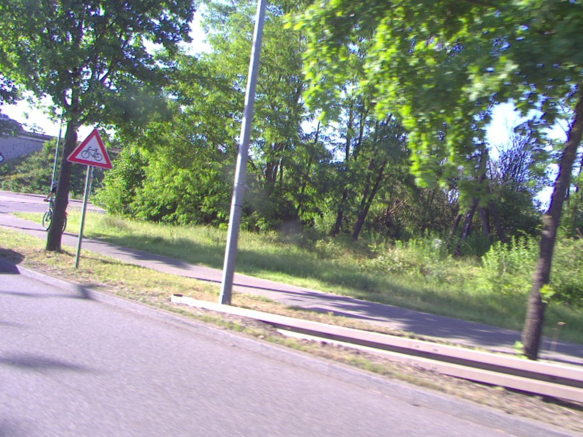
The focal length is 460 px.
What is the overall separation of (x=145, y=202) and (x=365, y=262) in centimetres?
1584

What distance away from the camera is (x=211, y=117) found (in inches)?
898

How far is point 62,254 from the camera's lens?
11.7 metres

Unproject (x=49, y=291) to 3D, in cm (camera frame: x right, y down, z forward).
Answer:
(-415, 123, 847)

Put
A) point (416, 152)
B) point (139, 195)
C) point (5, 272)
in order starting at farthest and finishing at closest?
point (139, 195) → point (5, 272) → point (416, 152)

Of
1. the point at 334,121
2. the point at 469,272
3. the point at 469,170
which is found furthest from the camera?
the point at 469,272

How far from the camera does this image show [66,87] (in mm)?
10697

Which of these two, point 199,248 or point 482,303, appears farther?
point 199,248

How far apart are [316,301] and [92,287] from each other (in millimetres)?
4055

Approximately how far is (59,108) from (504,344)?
10.3 metres

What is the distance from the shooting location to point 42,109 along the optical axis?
38.5 feet

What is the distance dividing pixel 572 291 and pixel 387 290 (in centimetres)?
514

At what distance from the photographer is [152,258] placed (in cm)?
1391

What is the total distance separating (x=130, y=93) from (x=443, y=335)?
9025mm

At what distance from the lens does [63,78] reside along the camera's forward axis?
1143 centimetres

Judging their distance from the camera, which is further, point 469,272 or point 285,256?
point 285,256

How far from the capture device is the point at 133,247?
15775 millimetres

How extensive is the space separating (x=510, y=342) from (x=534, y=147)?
9.91 ft

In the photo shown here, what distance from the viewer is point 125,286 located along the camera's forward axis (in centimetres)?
879

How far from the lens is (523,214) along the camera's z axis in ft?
75.5

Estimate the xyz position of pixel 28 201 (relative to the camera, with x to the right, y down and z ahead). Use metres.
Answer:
(-23.17, -1.40, 44.03)

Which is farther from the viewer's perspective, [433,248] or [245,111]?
[433,248]

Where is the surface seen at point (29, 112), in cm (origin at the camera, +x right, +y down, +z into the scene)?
(-599, -235, 1154)
